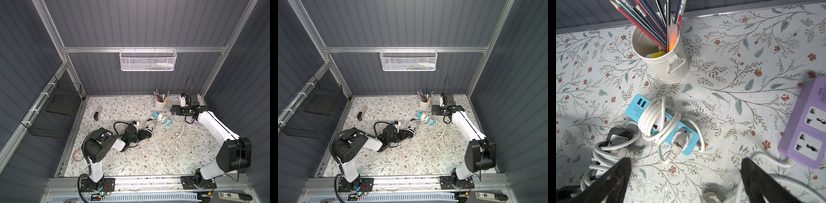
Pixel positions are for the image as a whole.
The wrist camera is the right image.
Input: How far is the spot at 752,62 from where the picture was taken?
Output: Looks like 28.0 centimetres.
Input: How far is the purple strip at pixel 810,123 from where the picture was taken?
Output: Looks like 21.7 centimetres.
Input: How far is the spot at 797,135 from where the picture was taken?
Output: Looks like 21.6 centimetres.
Input: How far is the cup at pixel 667,65 from where the picture was taken?
Output: Looks like 21.2 centimetres.
Input: How far is the blue strip at pixel 635,112 from where the picture was taken?
Output: Looks like 23.0 centimetres.
